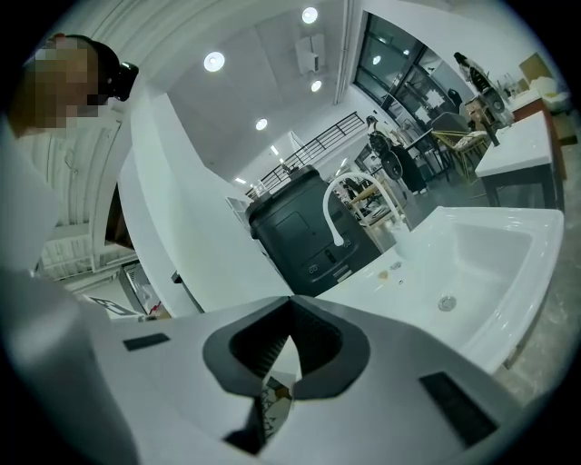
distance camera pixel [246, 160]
556.2 cm
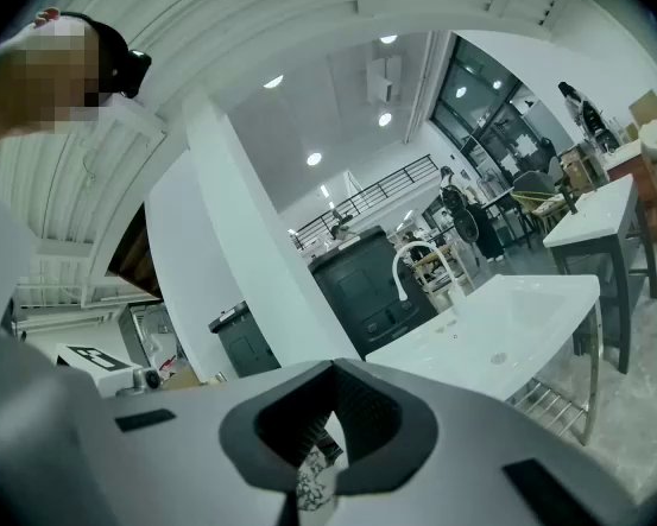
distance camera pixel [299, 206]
644.1 cm
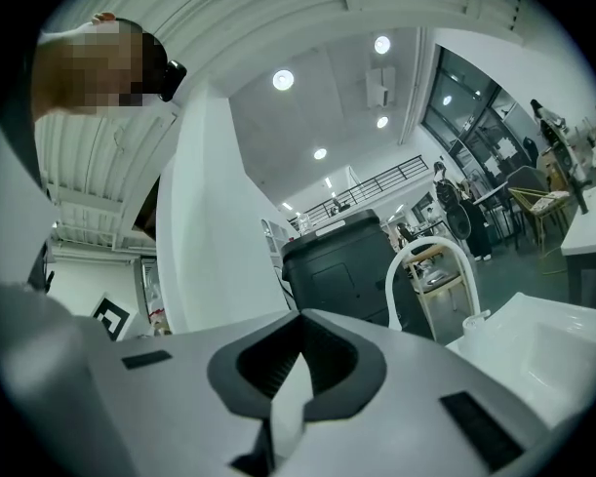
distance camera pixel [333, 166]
571.8 cm
